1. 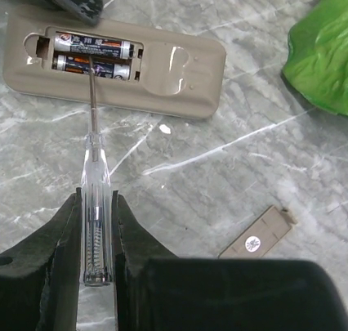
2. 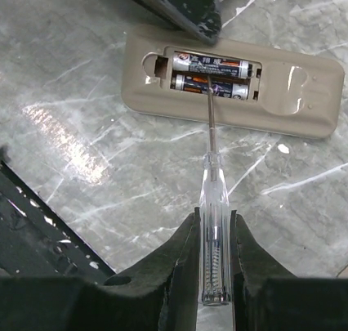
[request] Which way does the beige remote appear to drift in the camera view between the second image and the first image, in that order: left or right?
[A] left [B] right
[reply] [A]
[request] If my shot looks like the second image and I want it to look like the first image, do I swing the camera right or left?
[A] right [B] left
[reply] [A]
